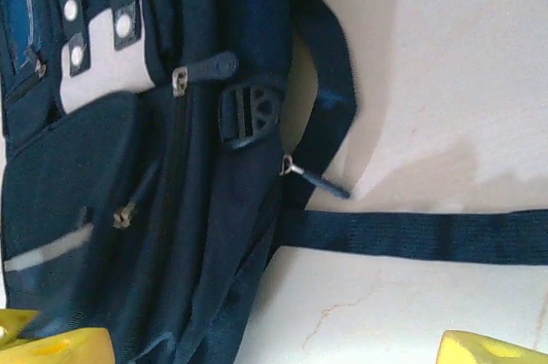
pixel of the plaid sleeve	not in view
